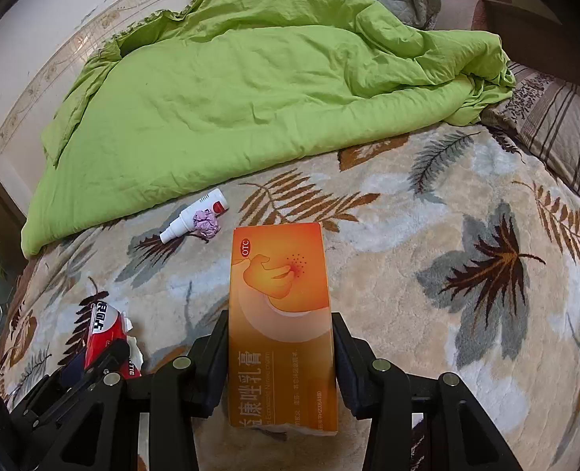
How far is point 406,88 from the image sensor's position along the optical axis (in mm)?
334

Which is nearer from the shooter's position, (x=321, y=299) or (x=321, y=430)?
(x=321, y=430)

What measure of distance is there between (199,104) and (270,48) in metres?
0.178

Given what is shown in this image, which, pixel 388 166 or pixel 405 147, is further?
pixel 405 147

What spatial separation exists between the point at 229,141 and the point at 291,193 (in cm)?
14.0

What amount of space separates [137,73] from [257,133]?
0.342 m

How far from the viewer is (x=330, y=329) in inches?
3.85

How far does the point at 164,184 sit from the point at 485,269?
42.1cm

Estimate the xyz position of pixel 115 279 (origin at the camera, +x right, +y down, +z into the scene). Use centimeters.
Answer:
(-23.9, 5.6, 26.6)

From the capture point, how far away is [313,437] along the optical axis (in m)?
0.113

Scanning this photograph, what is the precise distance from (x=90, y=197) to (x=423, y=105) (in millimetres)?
612

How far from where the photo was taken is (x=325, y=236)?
0.755 feet

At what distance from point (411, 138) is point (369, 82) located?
131mm

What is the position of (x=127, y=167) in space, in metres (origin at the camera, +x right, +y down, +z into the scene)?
(-0.277, -0.124, 0.340)

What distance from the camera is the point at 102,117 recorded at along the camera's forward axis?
0.341 metres

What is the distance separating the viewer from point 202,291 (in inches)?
8.64

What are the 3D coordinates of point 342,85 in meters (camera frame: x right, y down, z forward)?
(0.099, -0.279, 0.381)

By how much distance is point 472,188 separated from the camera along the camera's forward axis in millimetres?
225

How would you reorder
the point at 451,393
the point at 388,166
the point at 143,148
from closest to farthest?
the point at 451,393, the point at 388,166, the point at 143,148

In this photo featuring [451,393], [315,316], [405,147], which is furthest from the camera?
[405,147]

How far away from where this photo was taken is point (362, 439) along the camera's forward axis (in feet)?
0.344

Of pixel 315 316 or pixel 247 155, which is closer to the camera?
pixel 315 316

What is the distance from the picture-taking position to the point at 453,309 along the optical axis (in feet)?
0.488
